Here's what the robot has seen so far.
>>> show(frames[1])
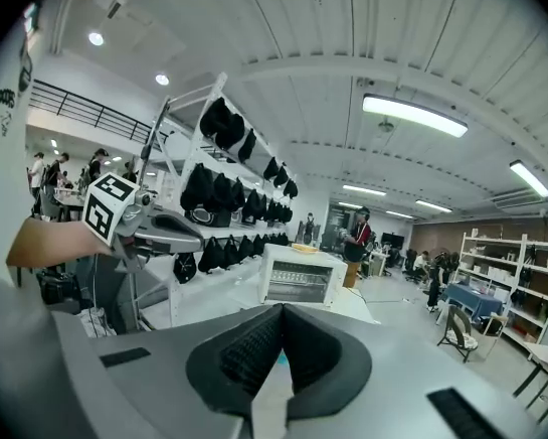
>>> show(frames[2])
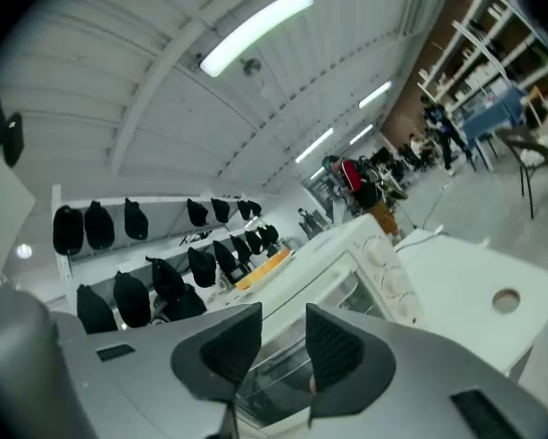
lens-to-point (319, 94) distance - 2.3 m
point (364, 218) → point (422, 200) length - 3.5 m
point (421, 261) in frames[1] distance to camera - 3.8 m
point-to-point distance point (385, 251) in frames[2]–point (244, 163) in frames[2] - 3.0 m
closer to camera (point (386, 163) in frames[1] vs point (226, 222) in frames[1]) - Point (226, 222) in frames[1]
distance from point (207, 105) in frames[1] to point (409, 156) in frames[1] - 3.3 m
